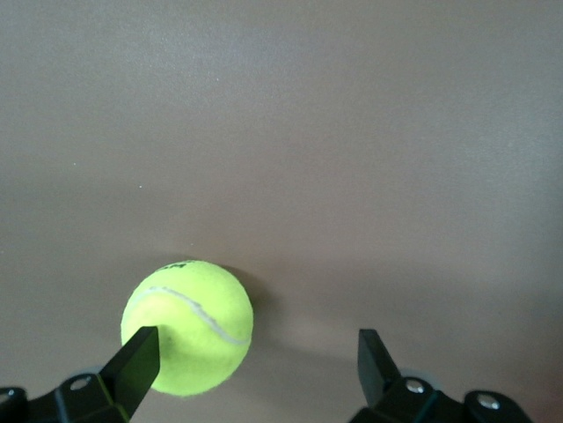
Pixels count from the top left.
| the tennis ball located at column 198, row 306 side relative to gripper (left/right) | left |
